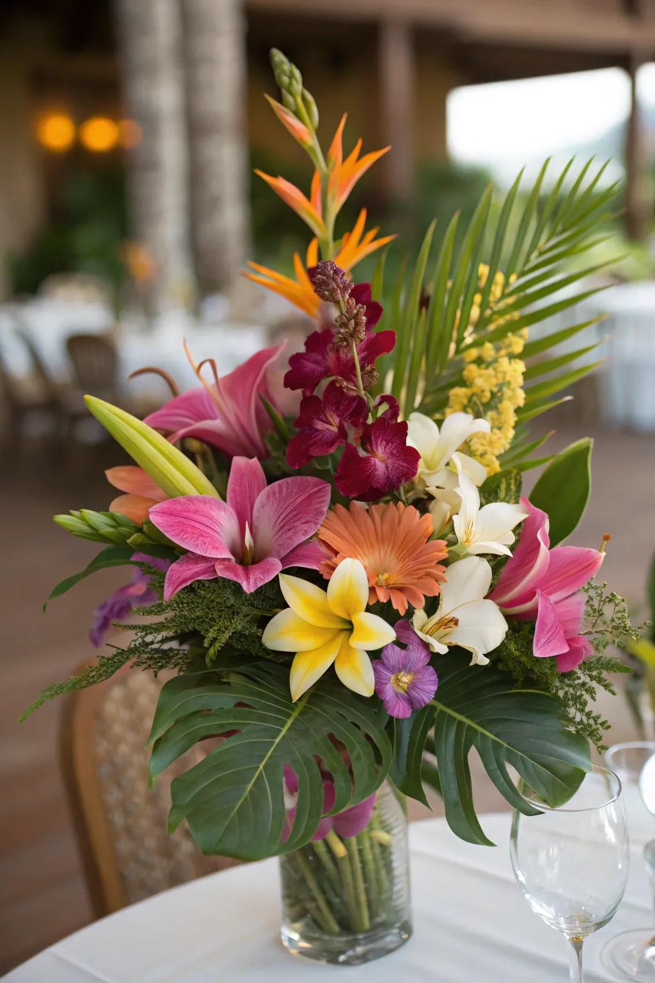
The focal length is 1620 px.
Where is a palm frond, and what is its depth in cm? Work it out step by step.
Position in the image: (512, 302)
Opposite edges: (398, 396), (606, 162)
Size in pixels = sqrt((606 - 398)^2 + (396 - 162)^2) = 313 px
True size ≈ 26.9 cm
Depth = focal length * true size / size in pixels = 1620 * 26.9 / 313 = 139.2 cm
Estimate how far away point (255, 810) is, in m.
1.06
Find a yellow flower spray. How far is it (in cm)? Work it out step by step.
Position in the image: (491, 384)
Opposite edges: (487, 267), (489, 473)
Size in pixels = sqrt((489 - 487)^2 + (473 - 267)^2) = 206 px
True size ≈ 16.3 cm
Depth = focal length * true size / size in pixels = 1620 * 16.3 / 206 = 128.2 cm
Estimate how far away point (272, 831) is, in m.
1.05
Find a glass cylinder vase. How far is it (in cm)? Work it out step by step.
Position in the image: (348, 889)
Opposite edges: (311, 959), (396, 797)
Size in pixels = sqrt((396 - 311)^2 + (959 - 797)^2) = 183 px
True size ≈ 14.8 cm
Depth = focal length * true size / size in pixels = 1620 * 14.8 / 183 = 131.0 cm
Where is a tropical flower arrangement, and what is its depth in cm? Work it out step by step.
Position in the image: (367, 546)
Opposite edges: (299, 932), (381, 154)
Size in pixels = sqrt((381 - 299)^2 + (932 - 154)^2) = 782 px
True size ≈ 56.8 cm
Depth = focal length * true size / size in pixels = 1620 * 56.8 / 782 = 117.7 cm
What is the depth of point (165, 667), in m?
1.18
